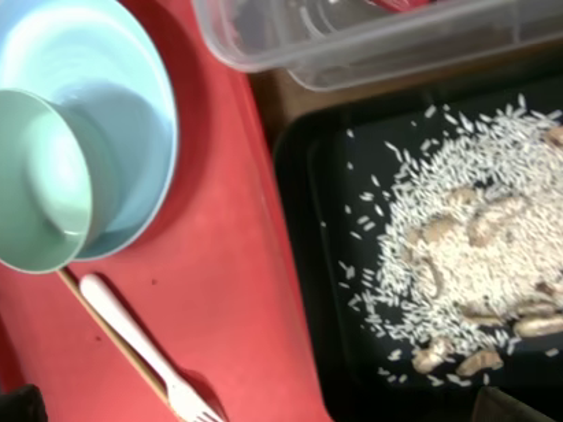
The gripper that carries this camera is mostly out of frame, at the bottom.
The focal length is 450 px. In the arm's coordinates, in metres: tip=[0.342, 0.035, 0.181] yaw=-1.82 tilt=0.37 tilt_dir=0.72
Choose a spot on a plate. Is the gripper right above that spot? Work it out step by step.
Plate: pixel (67, 50)
Where the gripper would land: (355, 239)
Gap right in the picture ≈ -0.197 m
Gap up in the picture ≈ 0.118 m
Picture right, in the arm's axes = (cos(yaw), sin(yaw)) = (cos(-1.82), sin(-1.82)) = (-0.247, -0.969)
Picture up, in the arm's axes = (-sin(yaw), cos(yaw)) = (0.969, -0.247)
Move = gap right * picture right + gap up * picture up = -0.197 * (-0.247, -0.969) + 0.118 * (0.969, -0.247) = (0.163, 0.162) m
Goal = tip + move = (0.342, 0.035) + (0.163, 0.162) = (0.505, 0.197) m
Distance to move = sqrt(0.163^2 + 0.162^2) = 0.230 m
Lined up (within 0.02 m)? 0.230 >= 0.02, so no
